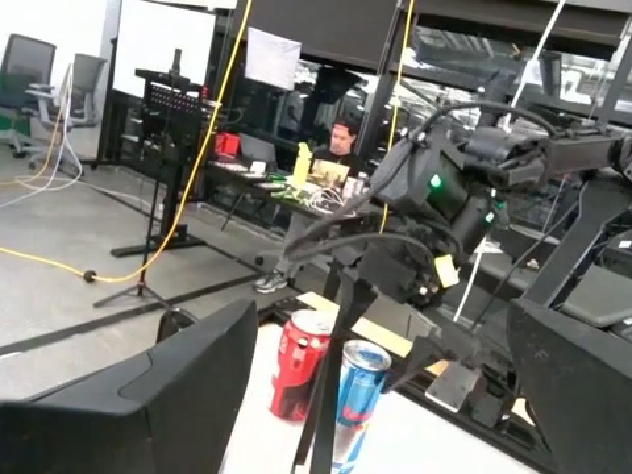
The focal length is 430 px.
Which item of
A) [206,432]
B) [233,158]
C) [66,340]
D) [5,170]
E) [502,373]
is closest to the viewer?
[206,432]

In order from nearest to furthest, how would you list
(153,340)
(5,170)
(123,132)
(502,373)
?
(502,373), (153,340), (5,170), (123,132)

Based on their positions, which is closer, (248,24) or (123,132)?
(248,24)

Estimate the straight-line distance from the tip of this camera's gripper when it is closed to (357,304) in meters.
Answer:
0.338

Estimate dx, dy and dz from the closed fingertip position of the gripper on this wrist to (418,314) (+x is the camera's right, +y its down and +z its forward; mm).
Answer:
(83, 55, 299)

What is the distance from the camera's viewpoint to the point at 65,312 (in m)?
2.157

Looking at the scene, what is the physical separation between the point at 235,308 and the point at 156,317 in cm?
240.3

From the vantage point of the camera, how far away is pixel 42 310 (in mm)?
2137

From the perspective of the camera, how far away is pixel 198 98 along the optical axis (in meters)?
2.275

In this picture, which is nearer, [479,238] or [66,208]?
[479,238]

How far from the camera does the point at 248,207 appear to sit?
170.64 inches

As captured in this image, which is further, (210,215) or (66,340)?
(210,215)

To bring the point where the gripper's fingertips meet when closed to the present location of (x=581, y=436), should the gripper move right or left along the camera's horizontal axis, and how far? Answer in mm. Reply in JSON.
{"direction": "right", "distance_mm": 33}

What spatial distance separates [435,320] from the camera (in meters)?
0.387

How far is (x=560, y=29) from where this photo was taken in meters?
2.589

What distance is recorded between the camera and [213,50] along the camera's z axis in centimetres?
398.4

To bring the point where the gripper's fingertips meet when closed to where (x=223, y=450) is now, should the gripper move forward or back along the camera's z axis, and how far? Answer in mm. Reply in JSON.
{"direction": "back", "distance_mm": 22}

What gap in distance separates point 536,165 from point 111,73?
16.726 feet

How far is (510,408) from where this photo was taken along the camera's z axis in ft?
1.800

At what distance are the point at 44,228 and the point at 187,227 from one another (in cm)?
101.9

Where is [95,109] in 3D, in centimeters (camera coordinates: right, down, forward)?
(-230.7, -133.4, 459.5)

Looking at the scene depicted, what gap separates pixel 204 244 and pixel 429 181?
128.61 inches

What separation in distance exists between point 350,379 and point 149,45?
4.729 m

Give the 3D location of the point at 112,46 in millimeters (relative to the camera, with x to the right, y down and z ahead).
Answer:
(-2127, -1997, 4582)

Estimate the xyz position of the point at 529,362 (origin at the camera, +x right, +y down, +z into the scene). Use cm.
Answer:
(4.8, 2.8, 9.2)

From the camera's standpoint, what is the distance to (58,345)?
1.912 metres

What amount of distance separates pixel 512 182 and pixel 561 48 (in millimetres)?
3033
